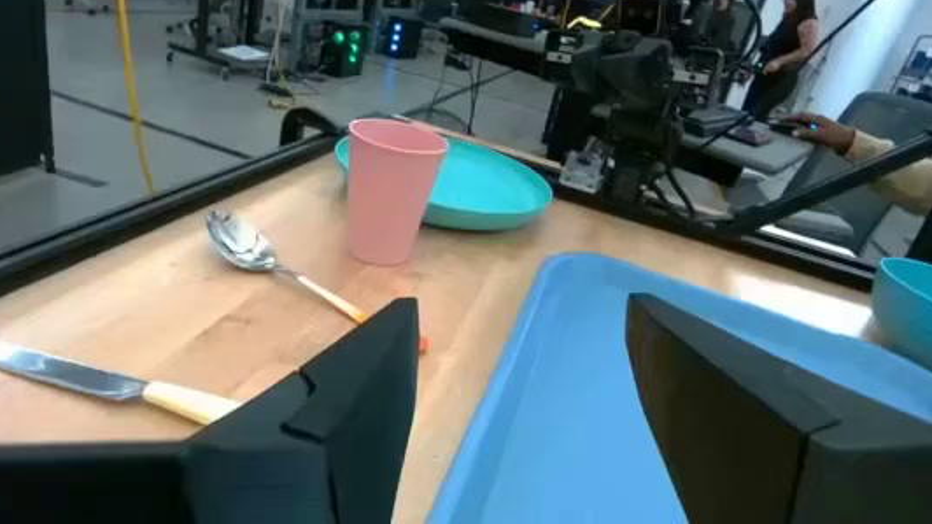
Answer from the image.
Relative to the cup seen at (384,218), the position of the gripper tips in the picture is lower.
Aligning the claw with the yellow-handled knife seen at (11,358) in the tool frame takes 10 in left and 4 in down.
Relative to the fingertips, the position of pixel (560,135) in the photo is higher.
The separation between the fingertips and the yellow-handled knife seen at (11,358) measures 12 in.
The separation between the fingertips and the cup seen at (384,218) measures 14 in.
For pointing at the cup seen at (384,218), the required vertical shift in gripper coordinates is down.
